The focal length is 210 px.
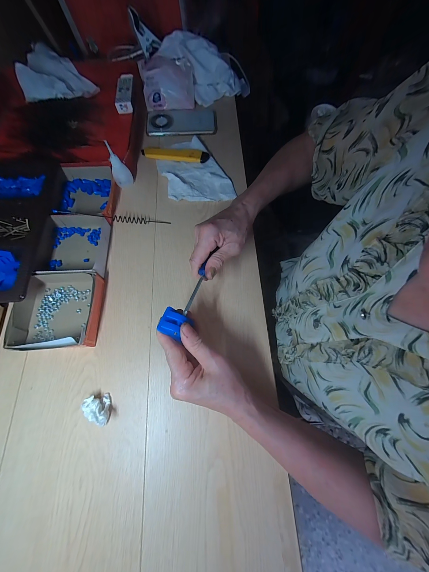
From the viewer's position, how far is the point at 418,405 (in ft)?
0.584

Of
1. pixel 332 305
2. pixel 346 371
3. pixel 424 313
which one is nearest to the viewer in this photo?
pixel 424 313

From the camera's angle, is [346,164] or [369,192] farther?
[346,164]

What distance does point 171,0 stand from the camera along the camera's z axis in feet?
1.913

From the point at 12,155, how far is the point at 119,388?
1.820 ft

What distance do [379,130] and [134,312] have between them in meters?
0.410

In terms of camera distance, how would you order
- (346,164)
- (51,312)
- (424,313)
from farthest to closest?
1. (51,312)
2. (346,164)
3. (424,313)

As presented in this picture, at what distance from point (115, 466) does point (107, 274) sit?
293 mm

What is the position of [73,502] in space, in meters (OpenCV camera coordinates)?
(-0.184, 0.283, 0.278)

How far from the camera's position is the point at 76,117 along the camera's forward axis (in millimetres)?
506

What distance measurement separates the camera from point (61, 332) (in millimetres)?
351

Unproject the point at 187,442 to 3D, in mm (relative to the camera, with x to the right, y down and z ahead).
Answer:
(-38, 221, 300)

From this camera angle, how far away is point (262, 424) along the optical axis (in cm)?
25.1

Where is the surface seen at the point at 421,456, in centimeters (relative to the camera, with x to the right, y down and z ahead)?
(17.7, 14.6, 18.1)

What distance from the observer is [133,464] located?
291mm

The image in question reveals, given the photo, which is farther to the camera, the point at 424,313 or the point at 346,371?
the point at 346,371

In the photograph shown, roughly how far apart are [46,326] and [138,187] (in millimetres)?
317

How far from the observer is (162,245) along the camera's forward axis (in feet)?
1.336

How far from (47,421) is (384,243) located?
48.2 centimetres

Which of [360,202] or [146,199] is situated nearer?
[360,202]

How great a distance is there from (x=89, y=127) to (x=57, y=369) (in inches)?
21.30

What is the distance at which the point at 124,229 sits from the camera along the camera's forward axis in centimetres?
39.9

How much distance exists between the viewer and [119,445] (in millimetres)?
299
